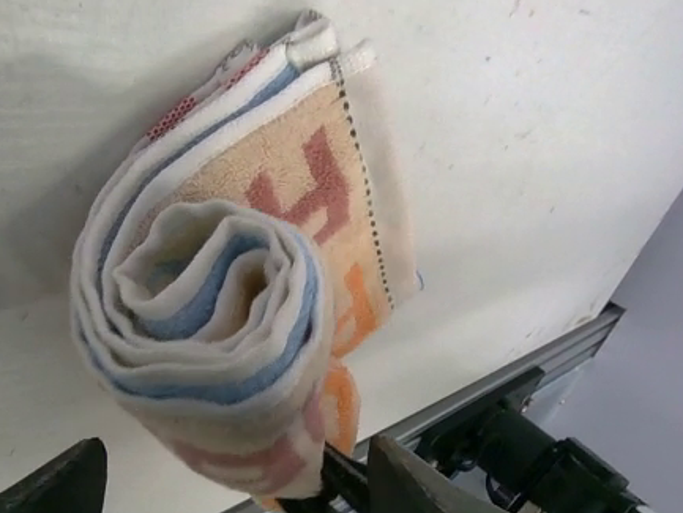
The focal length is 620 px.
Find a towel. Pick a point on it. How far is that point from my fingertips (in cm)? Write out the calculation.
Where the fingertips would meet: at (238, 441), depth: about 14.8 cm
Towel: at (242, 254), depth: about 14.4 cm
Forward = object depth - fingertip depth = 14.4 - 14.8 = -0.4 cm
Right of the fingertips: about 0.1 cm
Down from the fingertips: about -4.4 cm
Straight-line distance = sqrt(forward^2 + right^2 + down^2) = sqrt((-0.4)^2 + 0.1^2 + (-4.4)^2) = 4.4 cm
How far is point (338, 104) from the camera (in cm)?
18.8
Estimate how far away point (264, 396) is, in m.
0.14
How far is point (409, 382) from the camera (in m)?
0.42
